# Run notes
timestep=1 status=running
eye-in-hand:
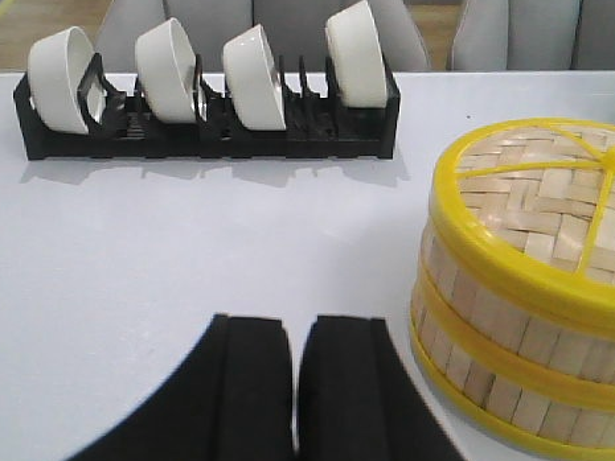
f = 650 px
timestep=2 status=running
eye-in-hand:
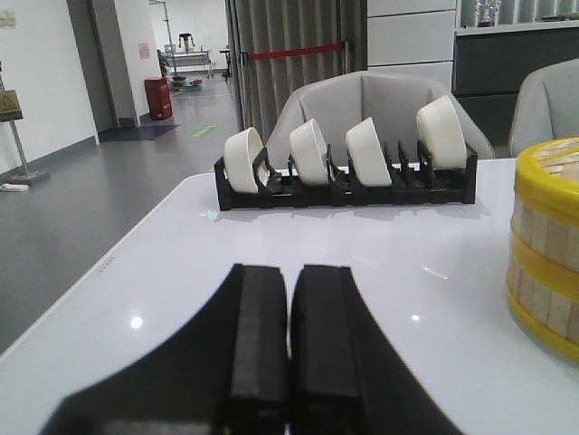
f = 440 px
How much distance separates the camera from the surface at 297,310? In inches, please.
4.0 in
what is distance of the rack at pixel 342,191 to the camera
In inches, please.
27.9 in
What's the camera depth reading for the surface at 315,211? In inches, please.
27.8 in
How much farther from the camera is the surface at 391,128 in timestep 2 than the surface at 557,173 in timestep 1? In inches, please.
23.1 in
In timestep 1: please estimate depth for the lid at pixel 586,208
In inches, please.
16.0 in
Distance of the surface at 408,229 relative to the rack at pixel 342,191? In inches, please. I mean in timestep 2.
5.3 in
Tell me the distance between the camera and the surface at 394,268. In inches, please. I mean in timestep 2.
20.5 in
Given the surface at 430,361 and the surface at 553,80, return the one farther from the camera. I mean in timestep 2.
the surface at 553,80
